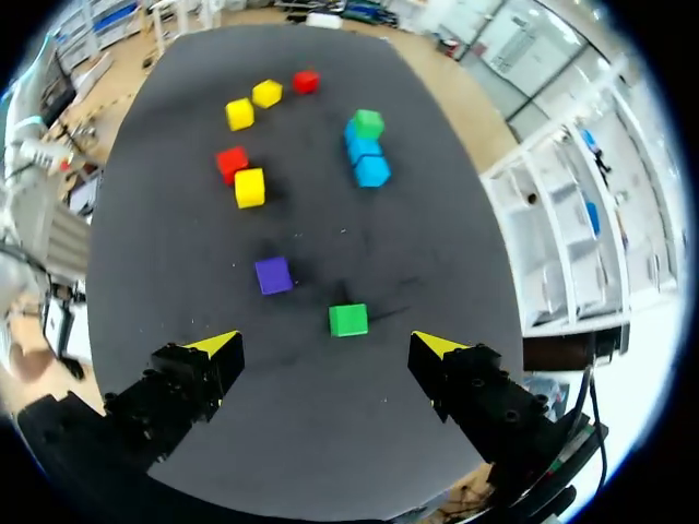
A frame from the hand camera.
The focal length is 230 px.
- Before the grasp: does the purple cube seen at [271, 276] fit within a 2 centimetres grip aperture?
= no
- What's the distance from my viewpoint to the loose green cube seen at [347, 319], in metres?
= 0.217
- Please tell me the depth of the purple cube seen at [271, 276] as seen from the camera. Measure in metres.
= 0.208
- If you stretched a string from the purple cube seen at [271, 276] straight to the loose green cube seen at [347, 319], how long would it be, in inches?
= 3.3
